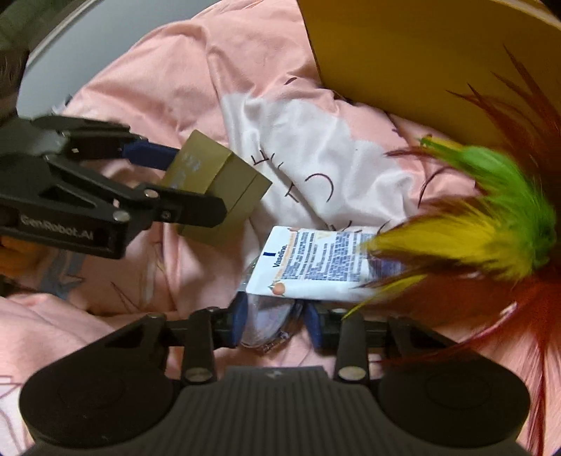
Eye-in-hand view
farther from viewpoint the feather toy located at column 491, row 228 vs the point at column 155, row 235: The point at column 155, row 235
